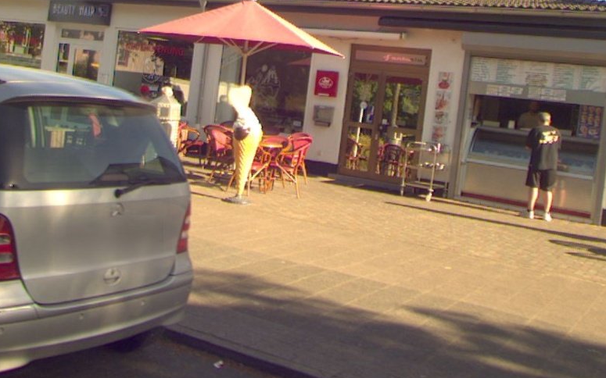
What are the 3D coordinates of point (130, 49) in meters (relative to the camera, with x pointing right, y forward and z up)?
(-4.08, 17.85, 3.18)

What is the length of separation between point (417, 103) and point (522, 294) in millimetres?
7905

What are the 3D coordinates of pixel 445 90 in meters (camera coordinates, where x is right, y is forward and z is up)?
(2.59, 14.26, 1.74)

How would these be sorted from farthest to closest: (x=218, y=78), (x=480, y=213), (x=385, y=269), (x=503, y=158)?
(x=218, y=78) > (x=503, y=158) > (x=480, y=213) > (x=385, y=269)

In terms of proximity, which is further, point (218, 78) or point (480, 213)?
point (218, 78)

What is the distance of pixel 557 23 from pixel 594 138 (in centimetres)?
205

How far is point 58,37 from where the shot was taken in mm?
18928

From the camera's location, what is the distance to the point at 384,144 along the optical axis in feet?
58.2

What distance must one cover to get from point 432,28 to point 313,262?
7759 millimetres

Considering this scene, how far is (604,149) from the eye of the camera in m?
13.1

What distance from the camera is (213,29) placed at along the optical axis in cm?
1232

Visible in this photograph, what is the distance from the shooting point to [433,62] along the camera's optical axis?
14376mm

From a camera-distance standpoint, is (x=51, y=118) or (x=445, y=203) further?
(x=445, y=203)

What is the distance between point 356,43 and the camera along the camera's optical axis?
15070 mm

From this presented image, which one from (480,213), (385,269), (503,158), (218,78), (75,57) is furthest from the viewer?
(75,57)

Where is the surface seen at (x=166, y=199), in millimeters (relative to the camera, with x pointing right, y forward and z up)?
(-723, 4061, -52)

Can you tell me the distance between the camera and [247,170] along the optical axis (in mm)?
10664

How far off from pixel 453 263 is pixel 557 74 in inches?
248

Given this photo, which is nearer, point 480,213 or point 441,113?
point 480,213

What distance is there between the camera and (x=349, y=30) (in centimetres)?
1503

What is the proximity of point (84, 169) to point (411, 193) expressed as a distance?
36.9 feet

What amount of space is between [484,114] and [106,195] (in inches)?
585

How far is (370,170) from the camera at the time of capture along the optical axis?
15080 millimetres
